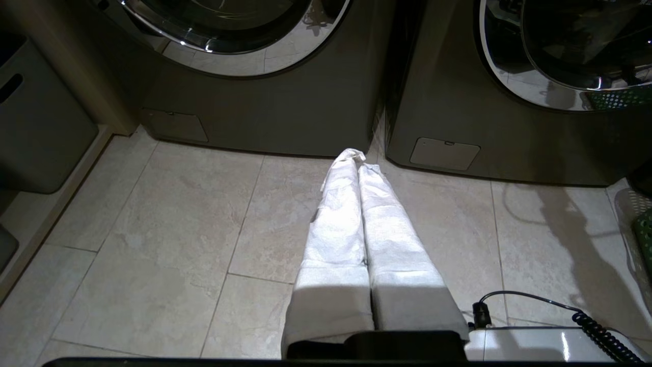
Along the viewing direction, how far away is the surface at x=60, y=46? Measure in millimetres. about 740 millimetres
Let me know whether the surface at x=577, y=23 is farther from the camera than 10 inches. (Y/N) Y
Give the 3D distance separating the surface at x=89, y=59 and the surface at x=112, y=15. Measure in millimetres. about 207 millimetres
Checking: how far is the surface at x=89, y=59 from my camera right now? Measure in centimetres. about 79.2 centimetres
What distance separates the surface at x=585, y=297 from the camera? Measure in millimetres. about 794 millimetres
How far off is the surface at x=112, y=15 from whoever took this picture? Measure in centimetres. about 65.0 centimetres
